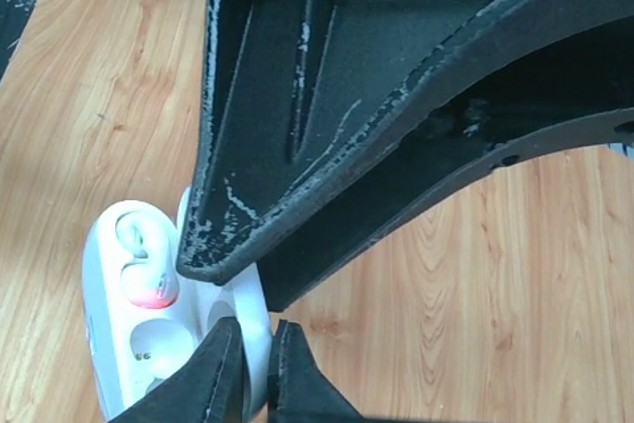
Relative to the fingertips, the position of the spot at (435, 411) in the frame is lower.
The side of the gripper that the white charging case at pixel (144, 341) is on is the left.
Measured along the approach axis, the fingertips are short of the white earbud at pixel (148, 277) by 1.0 centimeters.
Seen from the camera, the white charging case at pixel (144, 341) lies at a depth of 14.5 centimeters.
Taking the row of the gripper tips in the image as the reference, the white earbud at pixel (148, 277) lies above it.
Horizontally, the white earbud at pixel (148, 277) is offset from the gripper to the left.
